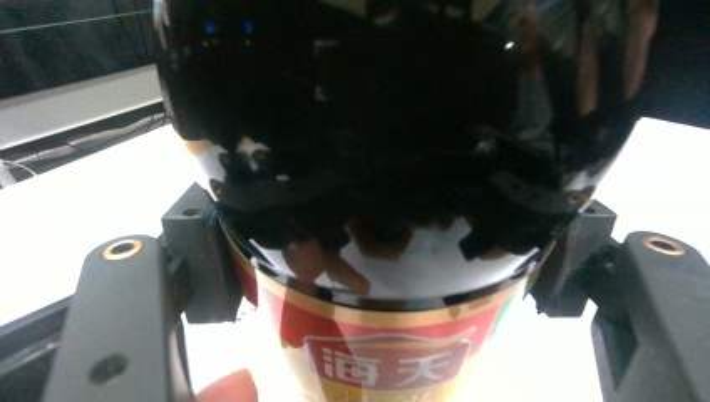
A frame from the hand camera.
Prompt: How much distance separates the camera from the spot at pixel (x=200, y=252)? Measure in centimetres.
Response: It's about 8.6 centimetres away.

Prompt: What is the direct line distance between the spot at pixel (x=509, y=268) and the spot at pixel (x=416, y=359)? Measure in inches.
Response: Straight line: 1.1 inches.

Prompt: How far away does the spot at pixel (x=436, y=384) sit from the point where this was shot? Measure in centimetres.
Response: Looks like 8.3 centimetres.

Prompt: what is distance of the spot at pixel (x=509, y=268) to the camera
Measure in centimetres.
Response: It's roughly 6.4 centimetres from the lens.

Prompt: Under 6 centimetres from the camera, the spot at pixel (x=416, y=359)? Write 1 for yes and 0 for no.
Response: 0

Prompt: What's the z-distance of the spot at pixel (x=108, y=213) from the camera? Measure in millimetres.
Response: I'd say 308 millimetres.

